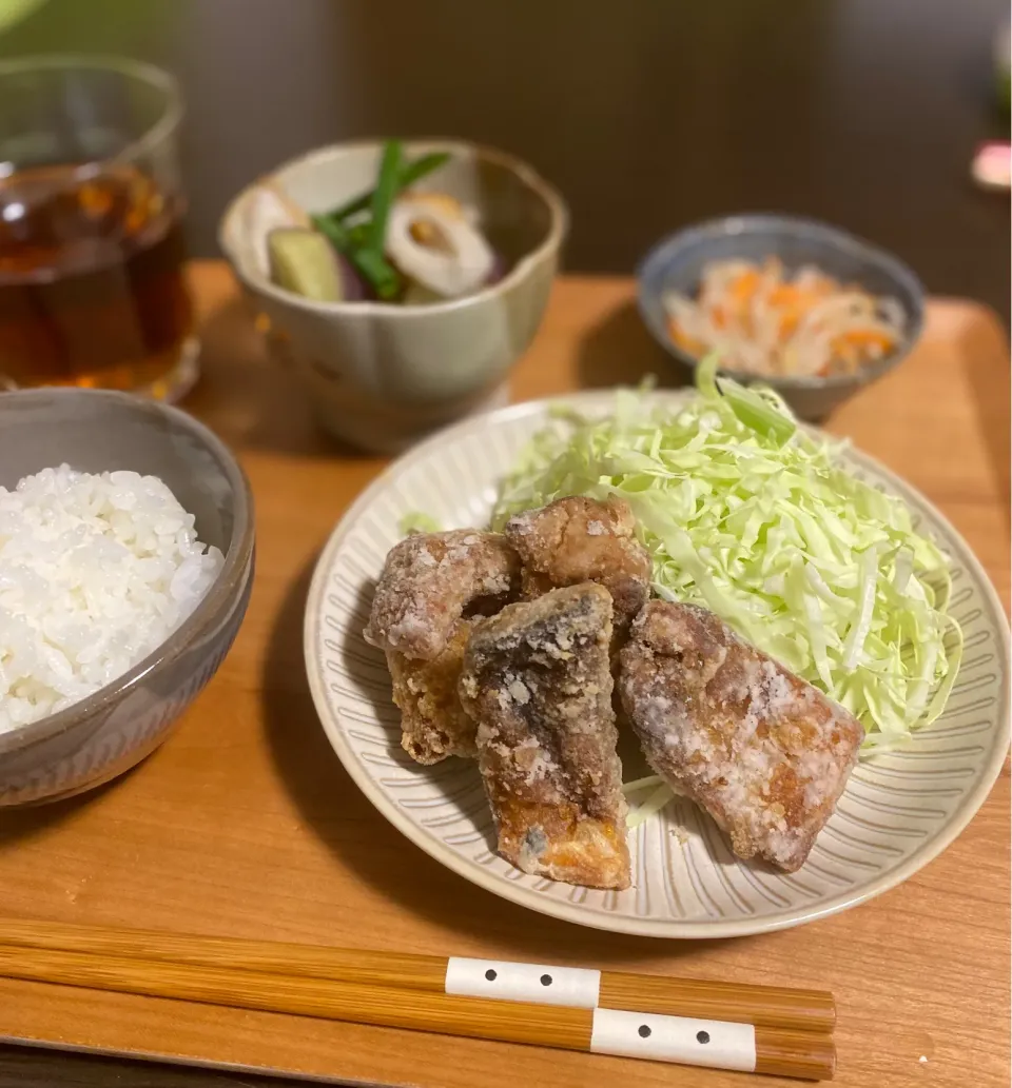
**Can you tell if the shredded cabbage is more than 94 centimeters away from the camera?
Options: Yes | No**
No

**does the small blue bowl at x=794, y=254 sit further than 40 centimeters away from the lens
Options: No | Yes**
Yes

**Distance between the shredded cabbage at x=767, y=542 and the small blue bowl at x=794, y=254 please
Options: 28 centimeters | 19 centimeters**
19 centimeters

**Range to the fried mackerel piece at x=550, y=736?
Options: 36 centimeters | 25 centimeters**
36 centimeters

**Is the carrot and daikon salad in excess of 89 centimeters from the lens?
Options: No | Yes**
No

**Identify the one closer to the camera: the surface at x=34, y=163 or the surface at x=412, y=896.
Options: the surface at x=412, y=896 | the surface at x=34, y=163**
the surface at x=412, y=896

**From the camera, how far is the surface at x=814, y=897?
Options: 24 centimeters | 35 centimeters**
35 centimeters

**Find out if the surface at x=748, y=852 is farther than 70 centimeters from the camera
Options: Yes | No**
No

